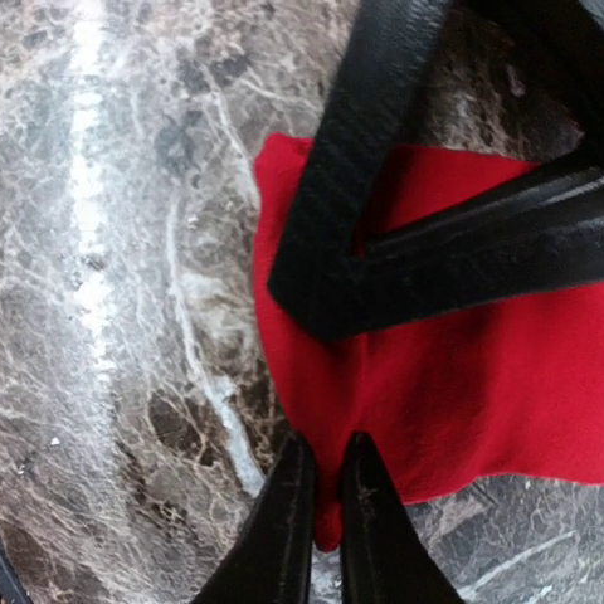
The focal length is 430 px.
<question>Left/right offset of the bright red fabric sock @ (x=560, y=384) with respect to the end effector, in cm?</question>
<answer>The TCP must translate sideways to align with the bright red fabric sock @ (x=560, y=384), by 6 centimeters right.</answer>
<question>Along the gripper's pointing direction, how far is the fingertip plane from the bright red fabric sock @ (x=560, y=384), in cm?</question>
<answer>Along the gripper's pointing direction, the bright red fabric sock @ (x=560, y=384) lies ahead of the fingertips by 2 centimeters.</answer>
